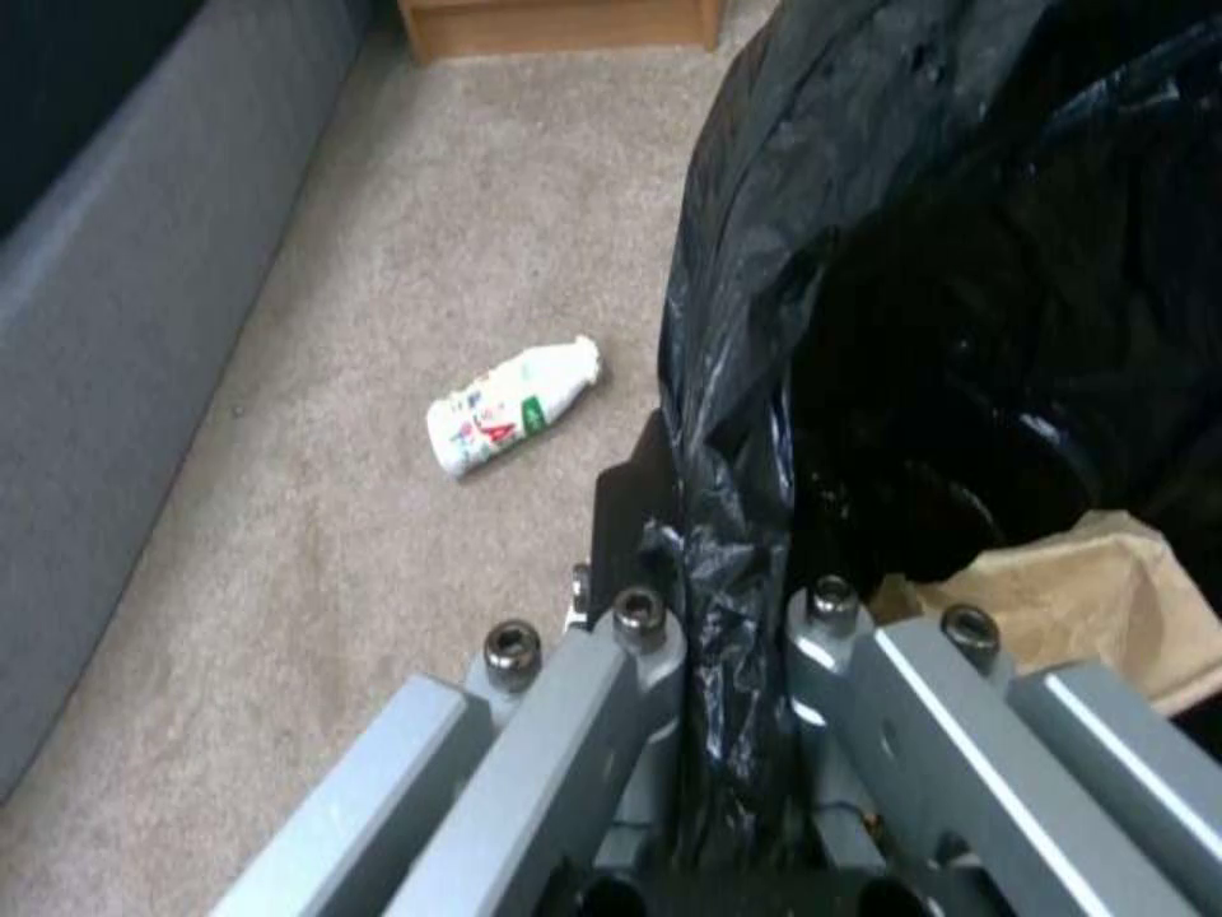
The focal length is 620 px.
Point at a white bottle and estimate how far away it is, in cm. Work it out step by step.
Pixel: (519, 399)
Endpoints: (433, 446), (597, 354)
Size in the image = sqrt((597 - 433)^2 + (446 - 354)^2) = 188 px
Real size ≈ 14.5 cm
Distance = focal length * real size / size in the image = 620 * 14.5 / 188 = 47.8 cm
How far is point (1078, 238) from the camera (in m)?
0.20
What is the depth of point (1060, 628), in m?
0.21
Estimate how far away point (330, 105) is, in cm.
79.5
